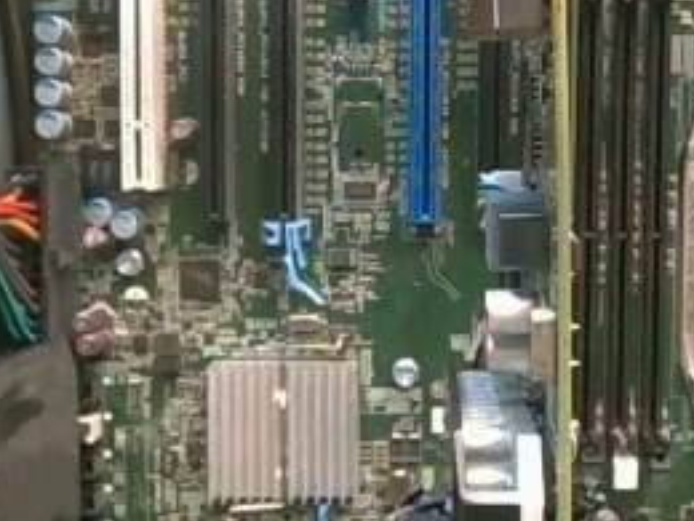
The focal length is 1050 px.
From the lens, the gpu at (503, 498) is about 12.6 cm away.
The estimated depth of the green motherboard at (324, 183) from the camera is 31.5 cm.
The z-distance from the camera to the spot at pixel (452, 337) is 31.7 cm.
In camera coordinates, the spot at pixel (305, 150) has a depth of 31.5 cm.
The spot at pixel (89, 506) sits 32.7 cm from the camera.
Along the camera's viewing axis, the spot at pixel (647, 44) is 30.0 cm out.
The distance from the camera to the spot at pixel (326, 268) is 31.8 cm.
